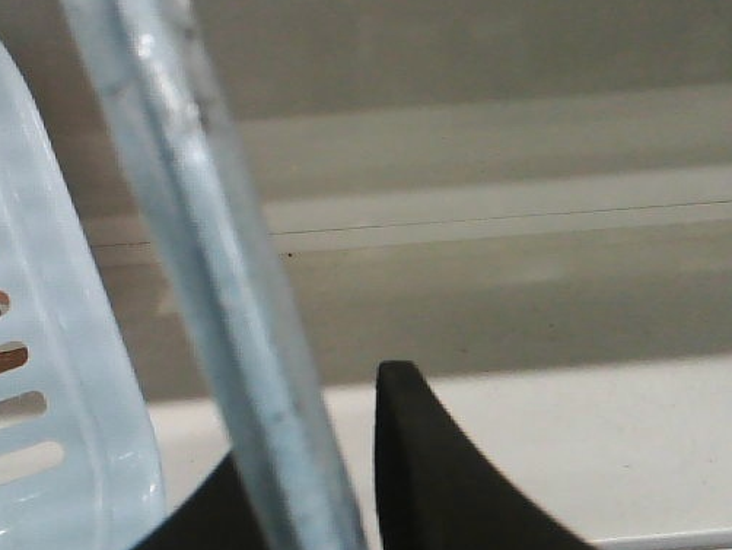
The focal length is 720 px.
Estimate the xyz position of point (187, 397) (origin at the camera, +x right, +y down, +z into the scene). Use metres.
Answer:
(-0.116, 0.079, 0.470)

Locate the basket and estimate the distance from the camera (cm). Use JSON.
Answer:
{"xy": [70, 353], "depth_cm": 22.5}

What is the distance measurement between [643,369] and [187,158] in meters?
0.454

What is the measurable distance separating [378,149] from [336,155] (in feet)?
0.109

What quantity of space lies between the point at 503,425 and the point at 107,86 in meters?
0.393

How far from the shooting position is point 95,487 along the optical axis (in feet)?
0.791

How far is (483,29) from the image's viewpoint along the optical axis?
501 mm

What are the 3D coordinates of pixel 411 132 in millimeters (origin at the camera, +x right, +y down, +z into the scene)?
(35, -110, 546)

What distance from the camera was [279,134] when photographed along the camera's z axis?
0.544 metres

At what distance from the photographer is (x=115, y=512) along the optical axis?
0.238 metres

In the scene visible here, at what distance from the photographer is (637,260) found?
1.982 feet

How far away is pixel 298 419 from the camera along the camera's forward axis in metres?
0.069

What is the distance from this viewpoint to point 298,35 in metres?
0.495

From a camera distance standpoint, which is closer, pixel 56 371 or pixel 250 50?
pixel 56 371

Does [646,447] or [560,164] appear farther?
[560,164]

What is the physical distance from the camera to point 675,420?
0.427m
